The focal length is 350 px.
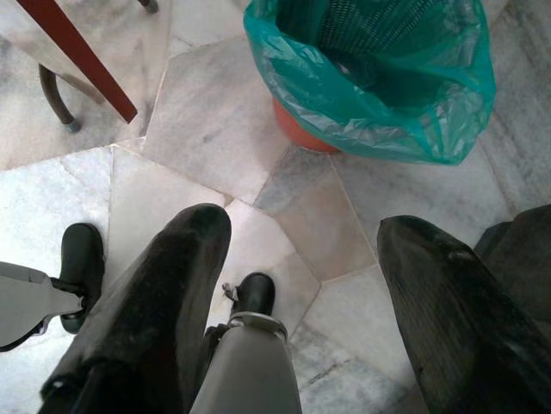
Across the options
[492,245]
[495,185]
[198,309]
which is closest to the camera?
[198,309]

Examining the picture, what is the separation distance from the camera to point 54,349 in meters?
0.620

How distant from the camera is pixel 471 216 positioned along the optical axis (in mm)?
670

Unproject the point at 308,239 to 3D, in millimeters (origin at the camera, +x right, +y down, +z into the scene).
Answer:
(73, 68, 650)

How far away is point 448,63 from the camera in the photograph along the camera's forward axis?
0.416m

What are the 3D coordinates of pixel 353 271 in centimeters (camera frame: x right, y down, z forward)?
(15.7, 12.8, 64.8)

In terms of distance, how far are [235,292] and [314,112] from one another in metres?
0.374

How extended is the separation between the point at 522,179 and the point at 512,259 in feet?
0.808

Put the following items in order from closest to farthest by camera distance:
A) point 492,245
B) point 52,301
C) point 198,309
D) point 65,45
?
point 198,309, point 65,45, point 52,301, point 492,245

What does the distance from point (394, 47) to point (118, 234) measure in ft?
1.863

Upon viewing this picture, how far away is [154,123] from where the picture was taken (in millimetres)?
655

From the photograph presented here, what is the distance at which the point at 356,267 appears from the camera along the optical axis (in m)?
0.649

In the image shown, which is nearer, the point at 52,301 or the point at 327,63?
the point at 327,63

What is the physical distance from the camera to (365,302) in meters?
0.644

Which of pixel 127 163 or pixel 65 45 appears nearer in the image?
pixel 65 45

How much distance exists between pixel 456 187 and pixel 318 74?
437 mm

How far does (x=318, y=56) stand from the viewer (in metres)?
0.383

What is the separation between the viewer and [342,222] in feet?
2.148

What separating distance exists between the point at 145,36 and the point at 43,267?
0.473 m

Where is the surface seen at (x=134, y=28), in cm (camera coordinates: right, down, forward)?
(-26.0, -33.8, 66.6)

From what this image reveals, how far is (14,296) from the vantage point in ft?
1.304

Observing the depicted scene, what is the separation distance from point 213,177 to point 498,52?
0.634 meters

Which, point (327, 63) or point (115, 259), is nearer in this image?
point (327, 63)
